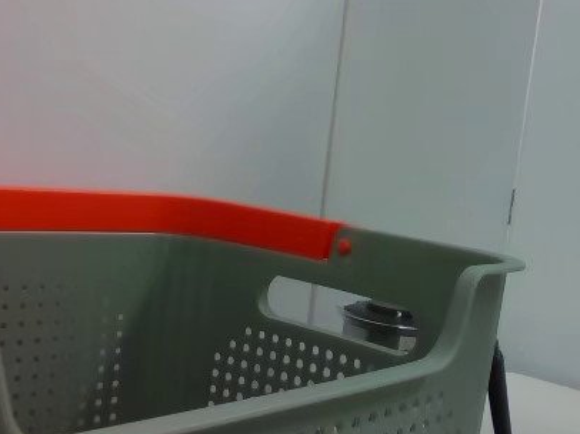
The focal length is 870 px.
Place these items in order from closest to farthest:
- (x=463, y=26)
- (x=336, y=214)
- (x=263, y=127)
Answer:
1. (x=263, y=127)
2. (x=336, y=214)
3. (x=463, y=26)

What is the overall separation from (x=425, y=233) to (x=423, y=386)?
0.501 m

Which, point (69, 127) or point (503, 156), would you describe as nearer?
point (69, 127)

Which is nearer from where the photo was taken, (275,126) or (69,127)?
(69,127)

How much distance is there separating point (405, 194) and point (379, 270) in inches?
13.04

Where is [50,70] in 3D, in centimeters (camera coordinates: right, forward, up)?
(-13.1, 49.3, 8.1)

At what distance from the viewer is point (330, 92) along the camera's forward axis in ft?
2.224

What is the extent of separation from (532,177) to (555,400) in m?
0.249

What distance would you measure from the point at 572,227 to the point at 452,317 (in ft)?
2.113

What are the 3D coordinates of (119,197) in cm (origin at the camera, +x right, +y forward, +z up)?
(-10.0, 52.2, 1.1)

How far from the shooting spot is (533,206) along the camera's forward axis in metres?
0.966

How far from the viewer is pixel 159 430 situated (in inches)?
9.07

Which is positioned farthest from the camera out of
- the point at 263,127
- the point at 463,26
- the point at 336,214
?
the point at 463,26

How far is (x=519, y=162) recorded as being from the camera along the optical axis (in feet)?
3.189

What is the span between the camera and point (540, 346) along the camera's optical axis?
963mm

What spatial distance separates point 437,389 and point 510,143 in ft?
2.106

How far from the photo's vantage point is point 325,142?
26.93 inches

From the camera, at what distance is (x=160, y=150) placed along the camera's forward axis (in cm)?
56.0

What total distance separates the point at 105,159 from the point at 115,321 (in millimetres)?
98

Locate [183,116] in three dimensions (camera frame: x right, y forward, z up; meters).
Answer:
(-0.069, 0.570, 0.065)

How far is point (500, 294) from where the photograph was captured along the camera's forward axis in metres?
0.379

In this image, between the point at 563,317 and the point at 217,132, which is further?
the point at 563,317

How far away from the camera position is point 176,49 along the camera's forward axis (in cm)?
55.6
